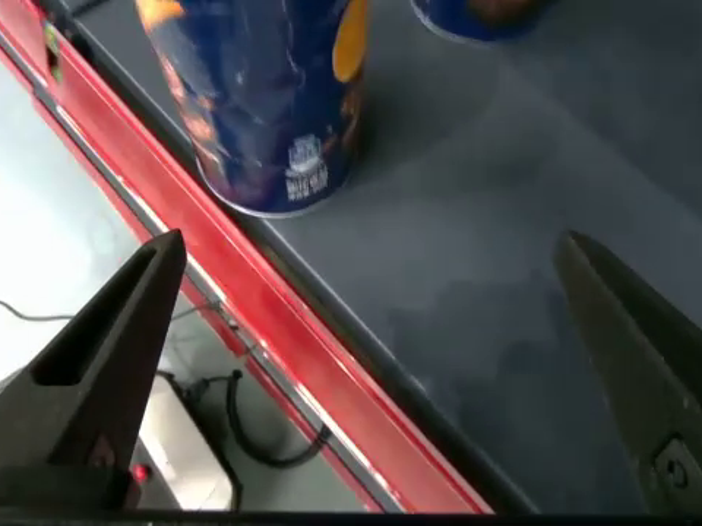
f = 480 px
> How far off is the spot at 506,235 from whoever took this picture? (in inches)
7.9 inches
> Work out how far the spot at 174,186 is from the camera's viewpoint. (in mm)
206 millimeters
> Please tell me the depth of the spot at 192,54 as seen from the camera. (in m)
0.112 meters
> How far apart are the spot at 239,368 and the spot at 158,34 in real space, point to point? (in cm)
105.9 centimeters
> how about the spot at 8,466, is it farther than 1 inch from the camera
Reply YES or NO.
YES
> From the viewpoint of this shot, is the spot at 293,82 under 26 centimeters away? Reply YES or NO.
YES
